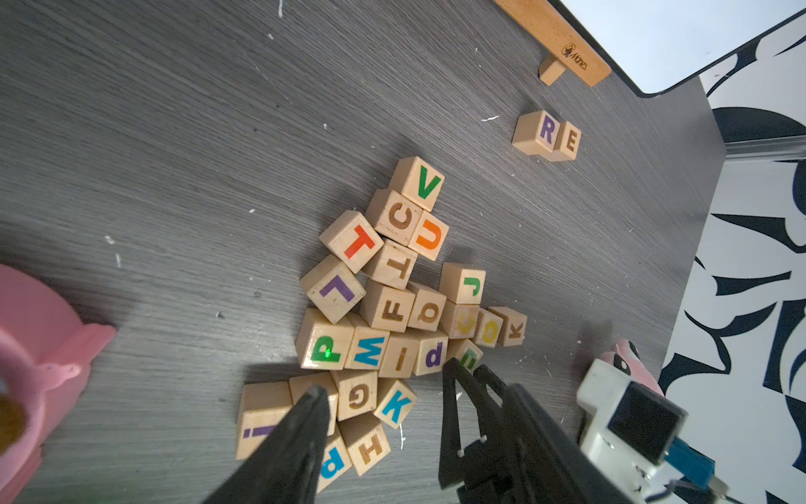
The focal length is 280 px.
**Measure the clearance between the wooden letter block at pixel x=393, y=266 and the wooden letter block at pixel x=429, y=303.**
12 mm

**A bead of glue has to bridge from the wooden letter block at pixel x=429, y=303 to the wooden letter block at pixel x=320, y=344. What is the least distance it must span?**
48 mm

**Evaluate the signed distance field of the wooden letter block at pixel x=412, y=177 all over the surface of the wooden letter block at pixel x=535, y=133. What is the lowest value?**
118 mm

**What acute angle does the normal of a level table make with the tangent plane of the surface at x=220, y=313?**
90°

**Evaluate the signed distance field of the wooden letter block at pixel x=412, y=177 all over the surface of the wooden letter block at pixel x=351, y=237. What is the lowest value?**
31 mm

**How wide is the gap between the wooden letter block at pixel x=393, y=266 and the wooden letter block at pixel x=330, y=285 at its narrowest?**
9 mm

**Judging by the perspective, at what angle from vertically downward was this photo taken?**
32°

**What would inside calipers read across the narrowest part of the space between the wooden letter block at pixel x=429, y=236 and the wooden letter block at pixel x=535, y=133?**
127 mm

